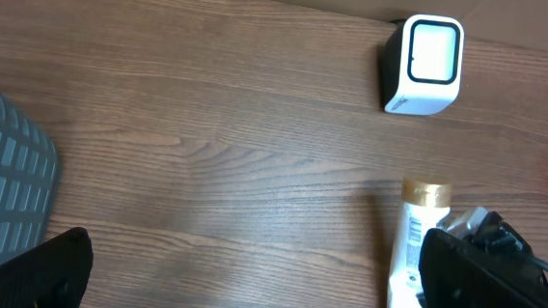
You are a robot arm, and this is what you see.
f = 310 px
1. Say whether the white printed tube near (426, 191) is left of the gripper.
Nope.
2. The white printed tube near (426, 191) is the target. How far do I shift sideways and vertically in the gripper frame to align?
In the gripper frame, pointing the fingers straight at the white printed tube near (426, 191) calls for a shift of 18.5 centimeters right and 12.6 centimeters down.
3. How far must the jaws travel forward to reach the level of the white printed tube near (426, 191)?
The approach-axis offset between the TCP and the white printed tube near (426, 191) is 19.9 centimeters.
